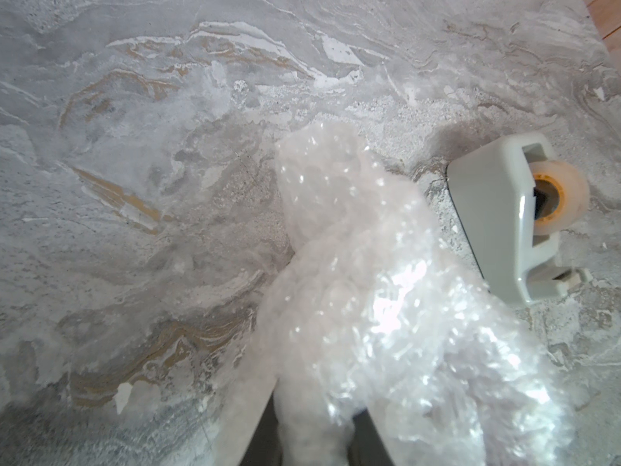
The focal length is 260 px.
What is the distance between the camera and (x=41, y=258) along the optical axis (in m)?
0.128

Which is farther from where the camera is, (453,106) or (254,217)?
(453,106)

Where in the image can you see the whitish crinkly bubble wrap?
(372,282)

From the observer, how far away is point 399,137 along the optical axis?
0.207m

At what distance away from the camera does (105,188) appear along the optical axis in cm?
14.1

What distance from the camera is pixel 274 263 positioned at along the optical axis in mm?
159

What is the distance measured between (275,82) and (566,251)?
295 mm

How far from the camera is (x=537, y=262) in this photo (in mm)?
184

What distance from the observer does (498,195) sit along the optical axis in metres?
0.178

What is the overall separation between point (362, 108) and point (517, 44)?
224 mm

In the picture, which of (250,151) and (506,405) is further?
(250,151)

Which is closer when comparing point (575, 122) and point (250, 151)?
point (250, 151)

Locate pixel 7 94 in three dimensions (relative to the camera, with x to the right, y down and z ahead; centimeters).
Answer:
(-15.5, -6.6, 13.7)

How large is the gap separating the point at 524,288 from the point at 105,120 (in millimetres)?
285

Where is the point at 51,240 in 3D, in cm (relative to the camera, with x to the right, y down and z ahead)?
(-12.7, 0.4, 13.0)

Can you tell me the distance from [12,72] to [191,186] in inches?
4.01

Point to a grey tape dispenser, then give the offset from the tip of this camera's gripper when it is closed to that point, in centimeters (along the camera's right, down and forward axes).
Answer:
(493, 210), offset (12.8, -6.7, 8.8)

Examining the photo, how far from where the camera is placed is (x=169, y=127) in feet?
0.515

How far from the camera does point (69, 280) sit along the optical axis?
0.129 meters
